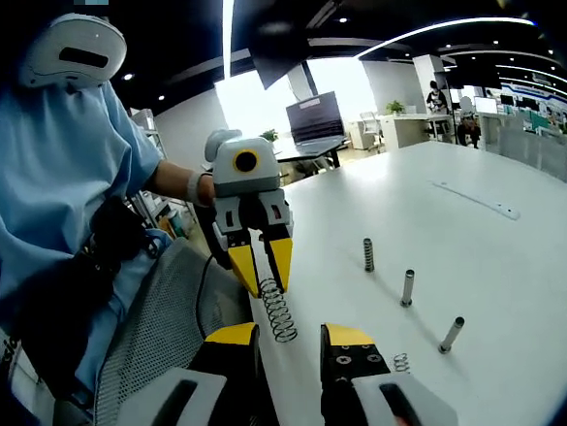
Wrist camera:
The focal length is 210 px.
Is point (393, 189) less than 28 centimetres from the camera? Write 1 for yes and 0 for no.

0

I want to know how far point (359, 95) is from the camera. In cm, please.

396.7

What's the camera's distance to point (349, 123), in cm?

418.9

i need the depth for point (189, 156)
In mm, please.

3863

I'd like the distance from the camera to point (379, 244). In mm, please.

352

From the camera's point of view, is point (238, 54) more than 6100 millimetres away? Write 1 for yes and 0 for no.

0

